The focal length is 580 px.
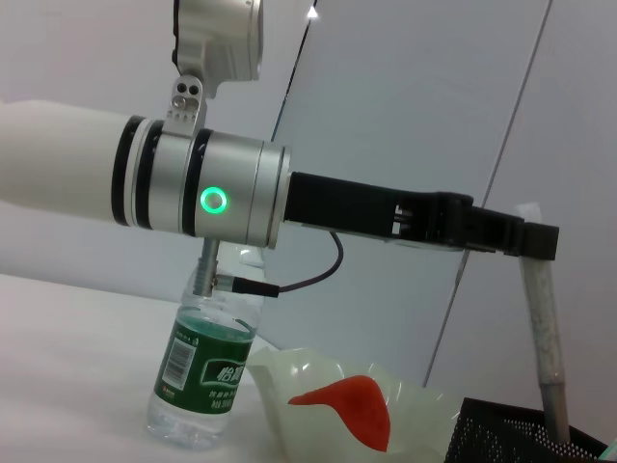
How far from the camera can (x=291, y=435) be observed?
1.400ft

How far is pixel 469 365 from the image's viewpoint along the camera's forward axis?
1.897ft

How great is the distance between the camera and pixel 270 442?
476 millimetres

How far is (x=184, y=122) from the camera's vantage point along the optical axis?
0.292 metres

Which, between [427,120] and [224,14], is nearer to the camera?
[224,14]

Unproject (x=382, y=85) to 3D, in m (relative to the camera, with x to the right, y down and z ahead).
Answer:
(0.087, -0.191, 0.757)

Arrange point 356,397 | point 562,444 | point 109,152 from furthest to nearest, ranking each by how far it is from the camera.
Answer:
point 356,397, point 562,444, point 109,152

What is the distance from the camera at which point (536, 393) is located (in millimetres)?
522

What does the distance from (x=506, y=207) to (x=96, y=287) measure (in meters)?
0.555

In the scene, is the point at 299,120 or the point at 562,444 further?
the point at 299,120

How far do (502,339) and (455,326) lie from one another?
0.054m

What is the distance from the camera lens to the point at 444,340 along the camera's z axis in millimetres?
605

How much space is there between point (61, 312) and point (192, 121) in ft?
1.459

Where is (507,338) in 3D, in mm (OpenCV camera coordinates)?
(181, 99, 554)

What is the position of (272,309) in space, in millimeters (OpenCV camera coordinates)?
(-61, 108, 828)

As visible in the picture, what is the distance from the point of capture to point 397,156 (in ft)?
2.326

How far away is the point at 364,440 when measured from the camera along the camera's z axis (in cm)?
45.1

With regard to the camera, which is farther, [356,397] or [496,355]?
[496,355]

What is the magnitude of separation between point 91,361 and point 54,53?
16.13 inches

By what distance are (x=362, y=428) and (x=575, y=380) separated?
0.191 meters

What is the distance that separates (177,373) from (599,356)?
0.341 metres

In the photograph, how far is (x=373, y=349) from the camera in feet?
2.209

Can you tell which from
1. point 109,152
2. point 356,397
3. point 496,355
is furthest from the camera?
point 496,355
